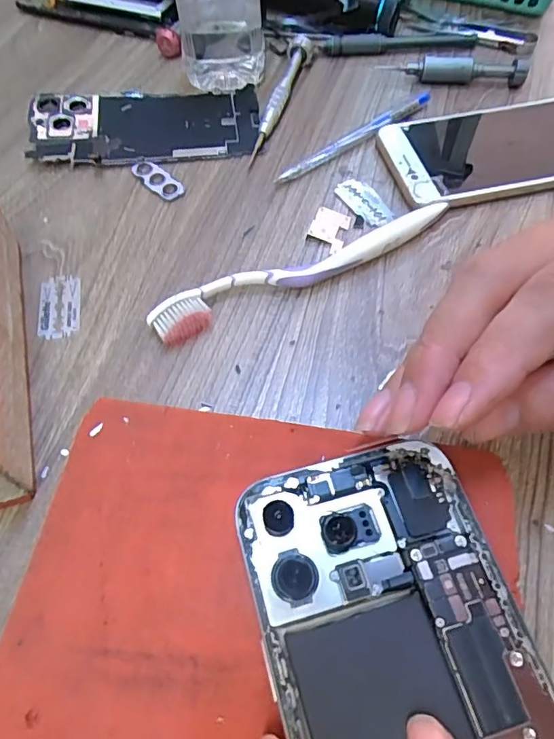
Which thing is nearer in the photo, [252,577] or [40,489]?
[252,577]

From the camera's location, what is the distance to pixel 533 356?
0.147 metres

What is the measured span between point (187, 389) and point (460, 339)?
13.7 centimetres

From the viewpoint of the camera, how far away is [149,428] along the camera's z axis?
19.5 cm

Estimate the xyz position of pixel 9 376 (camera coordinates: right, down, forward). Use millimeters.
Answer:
(-120, 3, 230)

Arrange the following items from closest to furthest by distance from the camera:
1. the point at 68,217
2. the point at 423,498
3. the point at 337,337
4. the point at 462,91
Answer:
1. the point at 423,498
2. the point at 337,337
3. the point at 68,217
4. the point at 462,91

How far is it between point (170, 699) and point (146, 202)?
266mm

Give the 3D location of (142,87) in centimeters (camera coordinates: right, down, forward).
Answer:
(-10.1, -21.1, 38.2)

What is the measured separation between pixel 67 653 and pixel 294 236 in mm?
232

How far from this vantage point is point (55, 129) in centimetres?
34.6

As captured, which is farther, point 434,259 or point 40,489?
point 434,259

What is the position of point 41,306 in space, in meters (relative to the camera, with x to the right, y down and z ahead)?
(-0.128, -0.034, 0.277)

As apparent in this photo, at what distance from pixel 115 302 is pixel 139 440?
0.111 metres

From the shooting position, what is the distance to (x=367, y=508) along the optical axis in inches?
6.78

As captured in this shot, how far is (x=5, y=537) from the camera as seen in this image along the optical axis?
0.215m

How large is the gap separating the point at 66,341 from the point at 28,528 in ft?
0.312

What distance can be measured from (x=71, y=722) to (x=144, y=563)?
0.047 meters

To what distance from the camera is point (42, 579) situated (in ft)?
0.551

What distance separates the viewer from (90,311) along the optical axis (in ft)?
0.900

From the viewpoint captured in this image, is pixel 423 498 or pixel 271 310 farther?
pixel 271 310

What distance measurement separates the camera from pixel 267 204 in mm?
315

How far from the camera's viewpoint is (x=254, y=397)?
0.247 m

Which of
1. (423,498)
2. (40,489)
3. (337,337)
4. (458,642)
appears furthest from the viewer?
(337,337)
